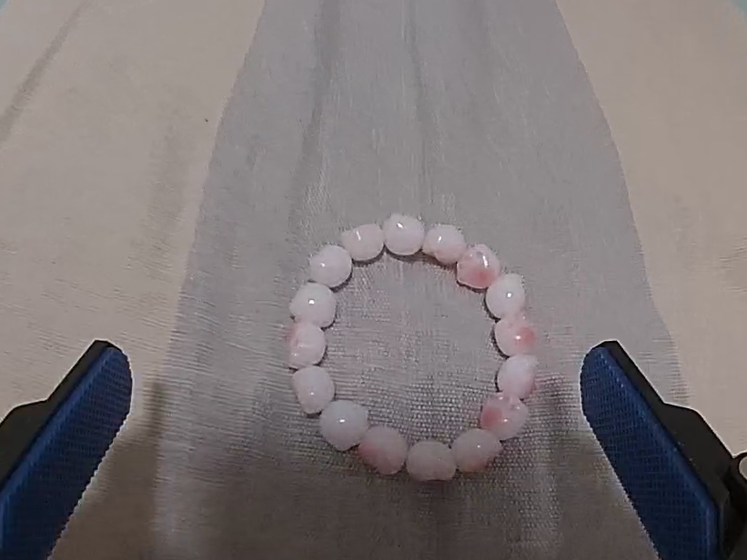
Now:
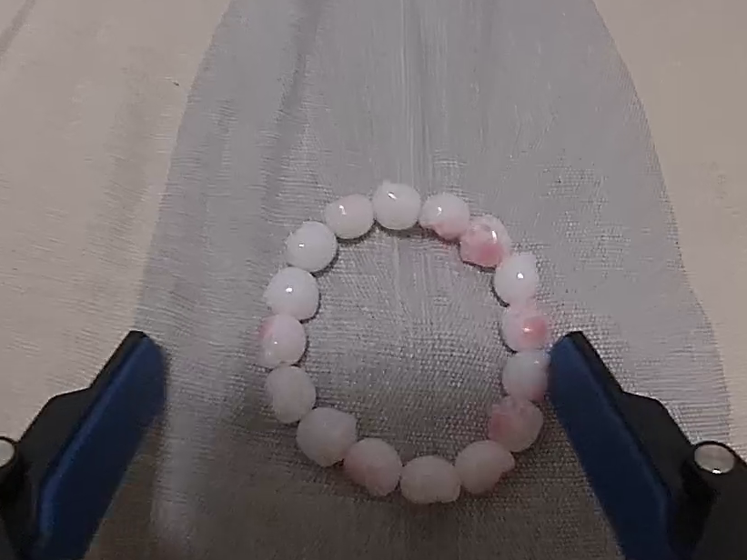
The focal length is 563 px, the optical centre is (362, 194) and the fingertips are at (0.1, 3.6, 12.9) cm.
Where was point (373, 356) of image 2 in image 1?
[382, 358]
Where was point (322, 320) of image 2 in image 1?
[339, 328]
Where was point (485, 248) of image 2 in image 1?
[477, 272]
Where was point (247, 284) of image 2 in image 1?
[273, 297]
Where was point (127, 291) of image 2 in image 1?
[168, 301]
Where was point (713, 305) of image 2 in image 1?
[675, 322]
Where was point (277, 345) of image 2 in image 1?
[302, 348]
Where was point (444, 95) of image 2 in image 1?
[443, 139]
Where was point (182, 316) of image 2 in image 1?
[216, 324]
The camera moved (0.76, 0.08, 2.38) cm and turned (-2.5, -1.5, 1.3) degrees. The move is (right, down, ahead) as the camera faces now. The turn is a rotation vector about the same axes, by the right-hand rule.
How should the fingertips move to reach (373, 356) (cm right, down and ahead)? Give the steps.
Match in image 1: (382, 358)
Lens distortion: small
Corrected for the turn = (382, 358) rotated by (2.5, 1.5, -1.3) degrees = (400, 331)
Parallax in x = 400 − 373 = 27 px
Pixels from centre = 400 − 362 = 38 px
Depth = (focal length × move right − pixels from centre × move ahead) ÷ parallax = (563 × 0.76 − 38 × 2.38) ÷ 27 = (427.88 − 90.44) ÷ 27 = 337.44 ÷ 27 = 12.5 cm
Right of the camera = (x − centre x) × depth ÷ focal length = (373 − 362) × 12.5 ÷ 563 = 0.2 cm
Down from the camera = (y − centre y) × depth ÷ focal length = (356 − 194) × 12.5 ÷ 563 = 3.6 cm
Offset = (right, down, depth) − fingertips = (0.2, 3.6, 12.5) − (0.1, 3.6, 12.9) = (0.1, 0.0, -0.4) cm
Is that point where the fingertips would close? yes
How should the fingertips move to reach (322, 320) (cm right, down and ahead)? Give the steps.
Match in image 1: (339, 328)
Lens distortion: small
Corrected for the turn = (339, 328) rotated by (2.5, 1.5, -1.3) degrees = (357, 303)
Parallax in x = 357 − 322 = 35 px
Pixels from centre = 357 − 362 = -5 px
Depth = (focal length × move right − pixels from centre × move ahead) ÷ parallax = (563 × 0.76 − (-5) × 2.38) ÷ 35 = (427.88 − (-11.9)) ÷ 35 = 439.78 ÷ 35 = 12.6 cm
Right of the camera = (x − centre x) × depth ÷ focal length = (322 − 362) × 12.6 ÷ 563 = -0.9 cm
Down from the camera = (y − centre y) × depth ÷ focal length = (320 − 194) × 12.6 ÷ 563 = 2.8 cm
Offset = (right, down, depth) − fingertips = (-0.9, 2.8, 12.6) − (0.1, 3.6, 12.9) = (-1.0, -0.8, -0.3) cm
Is that point where the fingertips would close? yes
